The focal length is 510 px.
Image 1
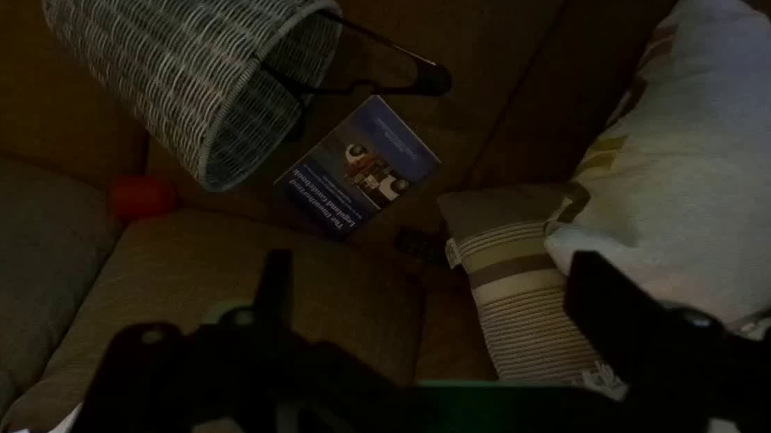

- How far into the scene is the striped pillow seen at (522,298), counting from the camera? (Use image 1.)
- 70.7 cm.
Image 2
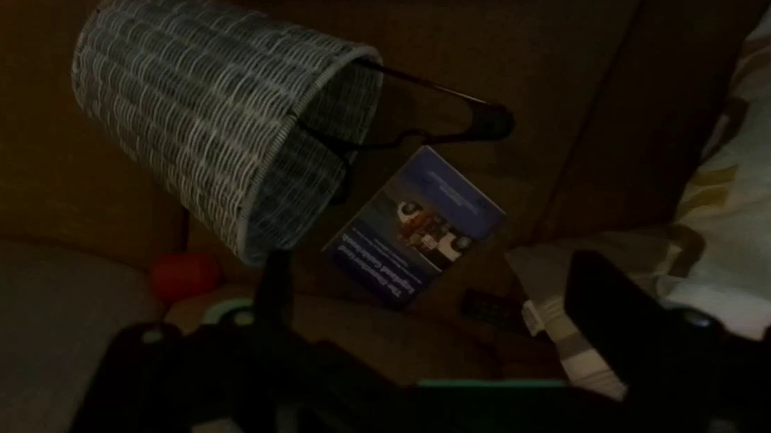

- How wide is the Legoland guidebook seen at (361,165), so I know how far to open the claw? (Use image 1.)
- 15.6 cm.
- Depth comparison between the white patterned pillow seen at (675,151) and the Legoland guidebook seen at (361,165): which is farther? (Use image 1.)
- The Legoland guidebook.
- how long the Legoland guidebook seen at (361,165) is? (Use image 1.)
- 23.0 cm.
